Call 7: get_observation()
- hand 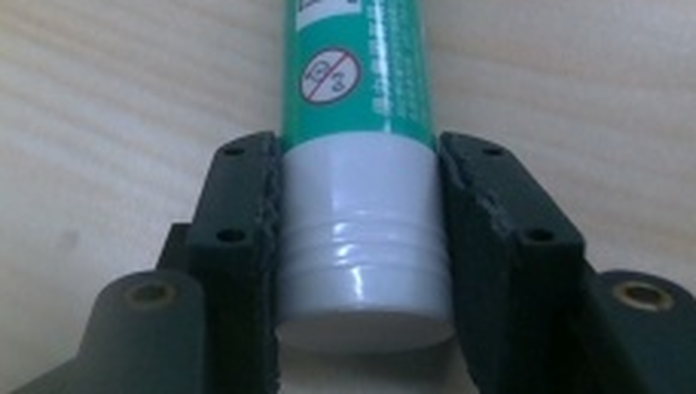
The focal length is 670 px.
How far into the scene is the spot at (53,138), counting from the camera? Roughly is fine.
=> That's 12 cm.
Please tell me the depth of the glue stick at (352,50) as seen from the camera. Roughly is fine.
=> That's 9 cm.
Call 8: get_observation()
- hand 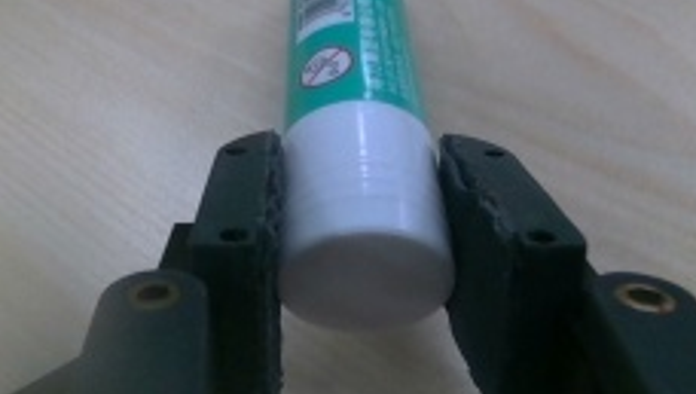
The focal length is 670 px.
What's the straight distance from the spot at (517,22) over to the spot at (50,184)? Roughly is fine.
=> It's about 12 cm.
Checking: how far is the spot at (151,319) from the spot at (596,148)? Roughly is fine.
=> Straight line: 11 cm.
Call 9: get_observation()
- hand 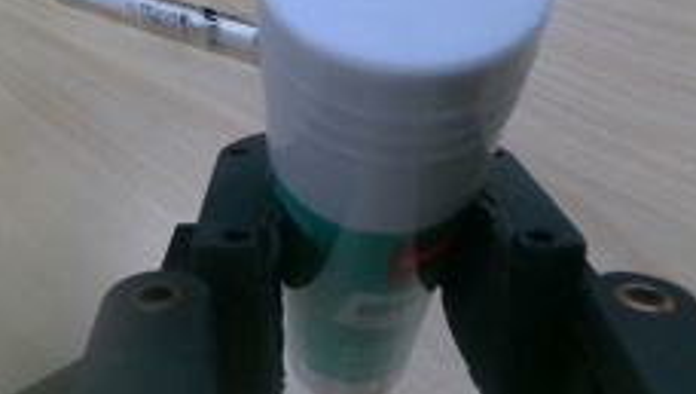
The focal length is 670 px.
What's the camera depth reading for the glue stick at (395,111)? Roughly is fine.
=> I'd estimate 6 cm.
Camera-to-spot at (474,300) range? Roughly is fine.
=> 9 cm.
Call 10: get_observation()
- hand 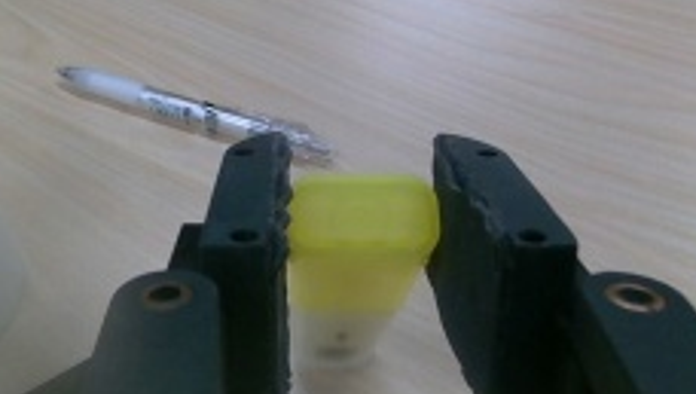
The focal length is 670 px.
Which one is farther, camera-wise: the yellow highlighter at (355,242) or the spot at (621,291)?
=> It would be the yellow highlighter at (355,242).
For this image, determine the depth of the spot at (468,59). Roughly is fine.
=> Approximately 32 cm.
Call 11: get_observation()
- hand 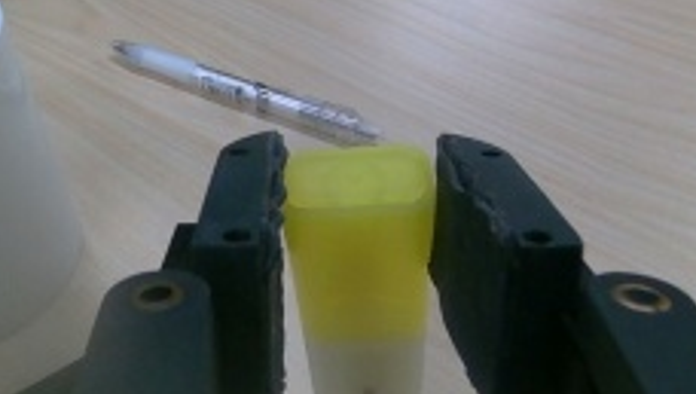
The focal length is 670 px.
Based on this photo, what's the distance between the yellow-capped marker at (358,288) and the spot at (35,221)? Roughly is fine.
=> Roughly 14 cm in a straight line.
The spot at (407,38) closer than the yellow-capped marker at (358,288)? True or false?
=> False
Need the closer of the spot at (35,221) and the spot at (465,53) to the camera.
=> Looks like the spot at (35,221).
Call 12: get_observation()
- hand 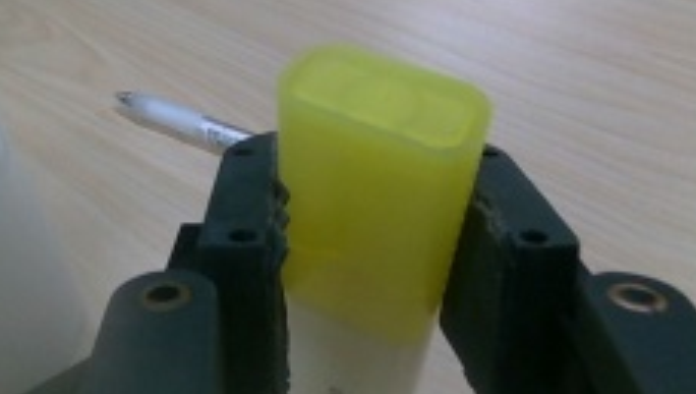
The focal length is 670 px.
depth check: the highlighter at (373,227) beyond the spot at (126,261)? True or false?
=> False
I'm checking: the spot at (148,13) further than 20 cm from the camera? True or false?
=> True
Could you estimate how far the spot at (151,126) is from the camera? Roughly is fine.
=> Close to 31 cm.
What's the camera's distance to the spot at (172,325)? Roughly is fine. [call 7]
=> Estimated at 6 cm.
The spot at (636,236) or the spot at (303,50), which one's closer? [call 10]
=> Going with the spot at (636,236).
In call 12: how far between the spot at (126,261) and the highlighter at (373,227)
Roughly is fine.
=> Roughly 19 cm in a straight line.
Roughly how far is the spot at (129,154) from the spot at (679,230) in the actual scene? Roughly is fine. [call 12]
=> Somewhere around 23 cm.
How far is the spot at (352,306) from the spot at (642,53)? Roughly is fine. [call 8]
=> Around 11 cm.
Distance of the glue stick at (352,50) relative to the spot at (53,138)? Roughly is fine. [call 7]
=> That's roughly 7 cm.
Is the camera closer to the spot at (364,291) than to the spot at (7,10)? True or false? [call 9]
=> True
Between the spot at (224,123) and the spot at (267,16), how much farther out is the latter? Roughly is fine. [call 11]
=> The gap is 6 cm.
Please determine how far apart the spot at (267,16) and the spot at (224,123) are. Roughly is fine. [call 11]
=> Approximately 9 cm.
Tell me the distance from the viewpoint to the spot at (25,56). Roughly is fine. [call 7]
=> 13 cm.
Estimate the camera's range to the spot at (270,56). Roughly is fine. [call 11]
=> Depth: 33 cm.
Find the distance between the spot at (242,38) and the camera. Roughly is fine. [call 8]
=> Close to 16 cm.
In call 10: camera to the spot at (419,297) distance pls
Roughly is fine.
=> 23 cm.
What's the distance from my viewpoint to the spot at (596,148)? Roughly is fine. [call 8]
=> It's 15 cm away.
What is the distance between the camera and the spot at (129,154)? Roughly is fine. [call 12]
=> 29 cm.
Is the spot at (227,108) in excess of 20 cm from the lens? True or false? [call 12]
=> True
